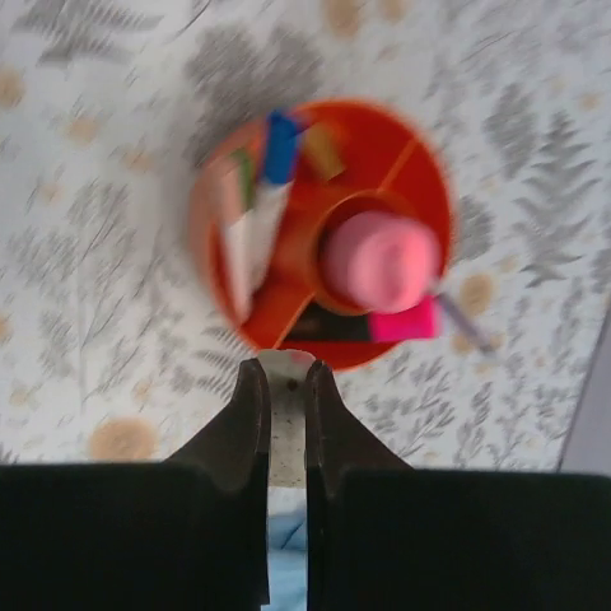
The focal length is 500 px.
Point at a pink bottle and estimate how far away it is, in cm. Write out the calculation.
Position in the image: (382, 255)
Endpoints: (327, 243), (433, 279)
Span in pixels = √((433 - 327)² + (279 - 243)²) = 112 px
Physical span ≈ 5.1 cm
Distance from the camera = focal length × physical span / span in pixels = 500 × 5.1 / 112 = 22.8 cm
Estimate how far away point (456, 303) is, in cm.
43.7
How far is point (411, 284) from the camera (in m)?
0.217
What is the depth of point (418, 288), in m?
0.221
